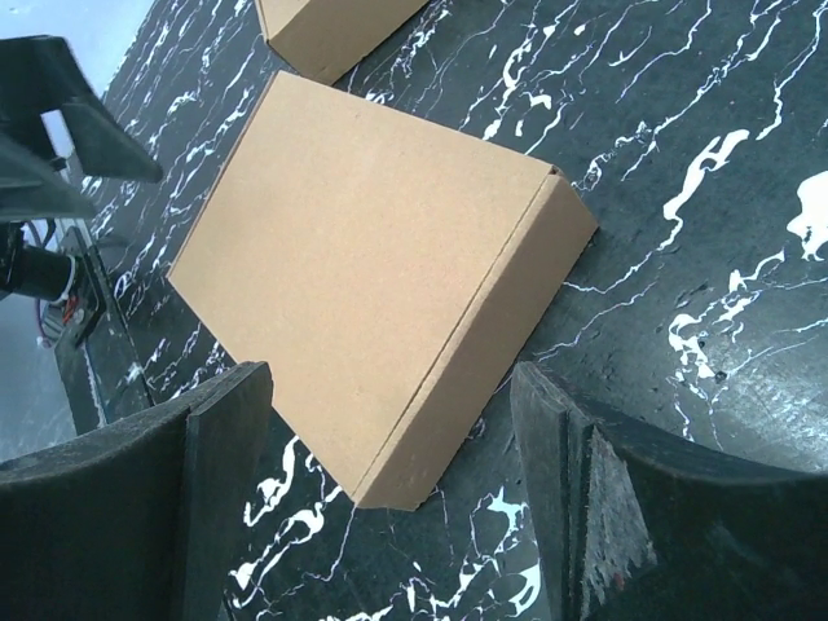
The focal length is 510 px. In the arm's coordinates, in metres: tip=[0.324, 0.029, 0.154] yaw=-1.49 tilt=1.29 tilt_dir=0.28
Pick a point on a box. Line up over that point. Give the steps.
Box: at (381, 252)
Spot straight below the gripper: (551, 425)
Gap right in the picture ≈ -0.060 m
Gap up in the picture ≈ 0.088 m
Picture right, in the arm's axes = (cos(yaw), sin(yaw)) = (cos(-1.49), sin(-1.49)) = (0.081, -0.997)
Picture up, in the arm's axes = (-sin(yaw), cos(yaw)) = (0.997, 0.081)
Move = gap right × picture right + gap up × picture up = -0.060 × (0.081, -0.997) + 0.088 × (0.997, 0.081) = (0.083, 0.067) m
New position = tip + move = (0.324, 0.029) + (0.083, 0.067) = (0.407, 0.096) m
Length of the move = √(0.083² + 0.067²) = 0.107 m
Lined up already (within 0.02 m)? 0.107 ≥ 0.02, so no
